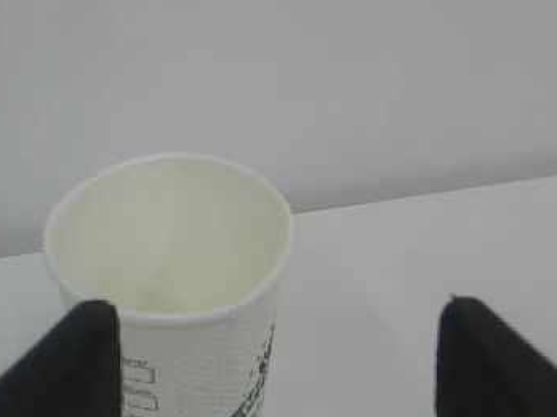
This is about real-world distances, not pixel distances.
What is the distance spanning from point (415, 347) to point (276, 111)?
15.6cm

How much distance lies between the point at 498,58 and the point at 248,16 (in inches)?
6.41

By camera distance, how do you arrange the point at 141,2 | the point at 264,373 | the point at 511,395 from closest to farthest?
the point at 511,395 → the point at 264,373 → the point at 141,2

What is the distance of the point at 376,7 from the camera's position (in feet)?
1.409

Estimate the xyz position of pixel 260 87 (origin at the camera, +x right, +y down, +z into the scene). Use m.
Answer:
(-0.010, -0.069, 0.441)

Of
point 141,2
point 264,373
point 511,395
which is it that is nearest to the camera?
point 511,395

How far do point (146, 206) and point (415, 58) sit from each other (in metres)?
0.223

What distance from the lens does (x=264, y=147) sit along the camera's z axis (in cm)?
46.9

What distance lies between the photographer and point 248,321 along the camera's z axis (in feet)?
0.779

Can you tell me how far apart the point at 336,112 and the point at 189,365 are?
25.9 cm

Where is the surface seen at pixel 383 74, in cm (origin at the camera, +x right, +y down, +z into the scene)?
(6.2, -7.9, 45.9)

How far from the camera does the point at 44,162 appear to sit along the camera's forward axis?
1.419 feet

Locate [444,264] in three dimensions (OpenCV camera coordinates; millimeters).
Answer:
(91, 31, 440)

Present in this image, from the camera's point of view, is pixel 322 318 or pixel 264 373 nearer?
pixel 264 373

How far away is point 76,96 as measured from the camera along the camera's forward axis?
413 mm

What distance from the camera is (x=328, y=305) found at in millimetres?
409

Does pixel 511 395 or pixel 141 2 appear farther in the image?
pixel 141 2

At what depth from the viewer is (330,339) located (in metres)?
0.388

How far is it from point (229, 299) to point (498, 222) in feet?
0.714

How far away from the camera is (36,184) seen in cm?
44.0

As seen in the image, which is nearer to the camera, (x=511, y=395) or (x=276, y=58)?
(x=511, y=395)

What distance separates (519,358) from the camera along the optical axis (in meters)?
0.098

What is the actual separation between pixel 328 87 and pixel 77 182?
0.155 meters
